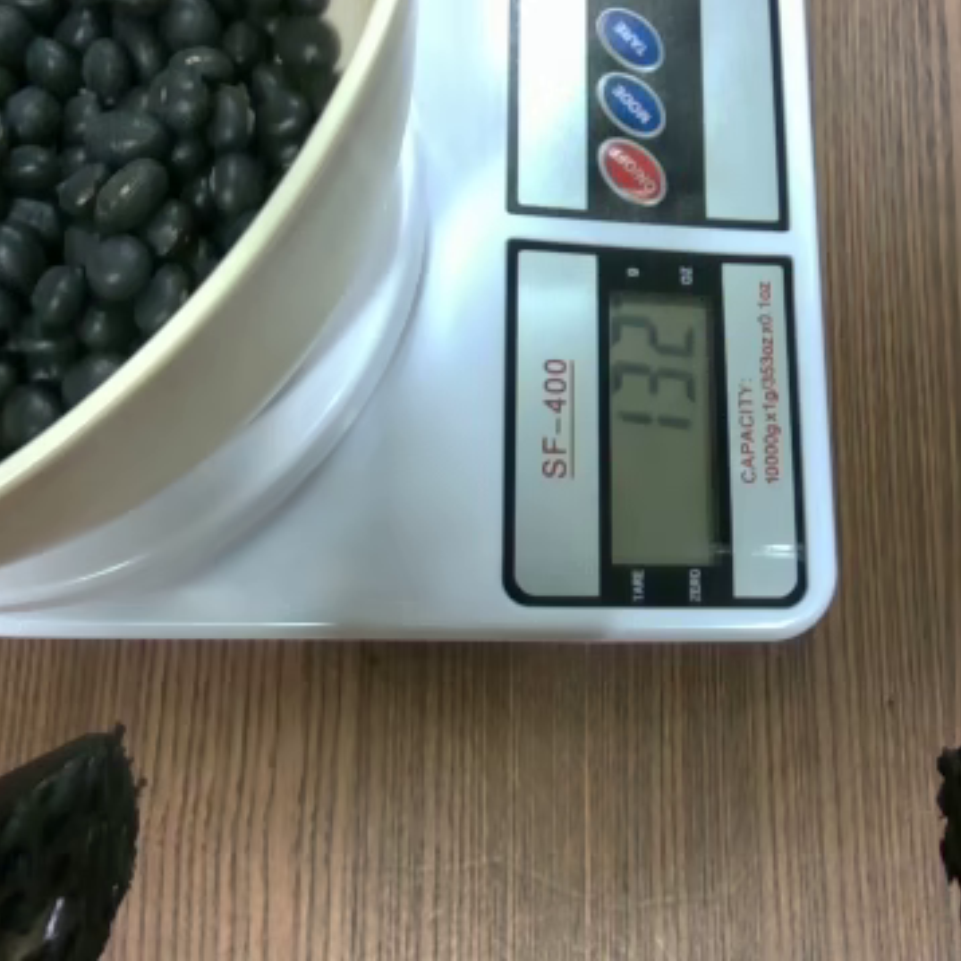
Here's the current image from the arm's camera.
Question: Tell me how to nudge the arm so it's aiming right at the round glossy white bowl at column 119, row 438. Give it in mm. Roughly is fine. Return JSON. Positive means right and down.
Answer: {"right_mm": -39, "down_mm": -41}

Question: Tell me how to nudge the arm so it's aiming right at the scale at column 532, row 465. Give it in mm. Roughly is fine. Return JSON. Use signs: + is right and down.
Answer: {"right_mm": -4, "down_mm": -6}

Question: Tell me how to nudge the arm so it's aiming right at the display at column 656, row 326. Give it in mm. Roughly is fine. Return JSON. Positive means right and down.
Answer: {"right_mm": 19, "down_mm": -26}

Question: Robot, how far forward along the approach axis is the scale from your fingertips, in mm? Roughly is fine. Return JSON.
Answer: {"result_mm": 71}

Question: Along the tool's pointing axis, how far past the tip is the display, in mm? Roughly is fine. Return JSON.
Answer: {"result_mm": 90}

